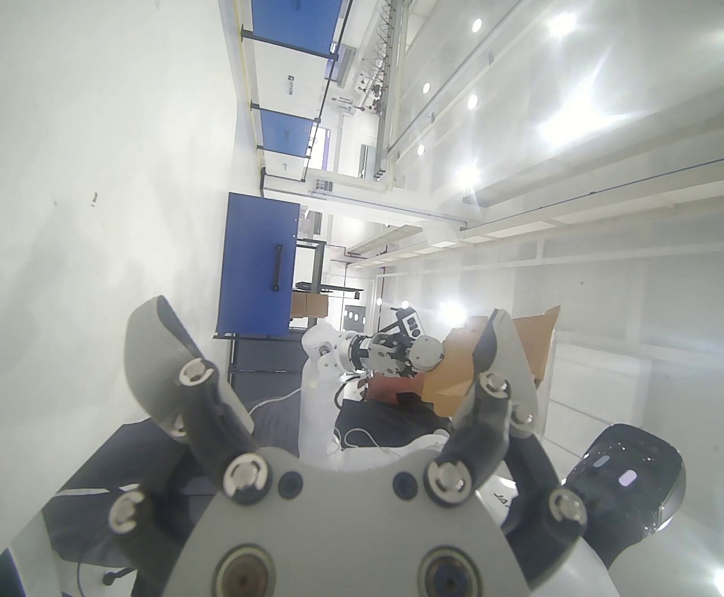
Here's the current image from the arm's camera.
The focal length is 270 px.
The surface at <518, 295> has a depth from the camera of 5.56 m.
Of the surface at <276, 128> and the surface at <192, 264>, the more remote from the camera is the surface at <276, 128>.
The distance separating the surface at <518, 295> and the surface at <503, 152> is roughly 2.78 m.
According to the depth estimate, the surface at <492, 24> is 3.83 m from the camera.
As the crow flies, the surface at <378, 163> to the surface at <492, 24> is 3.12 m.
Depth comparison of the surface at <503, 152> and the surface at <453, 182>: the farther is the surface at <453, 182>.
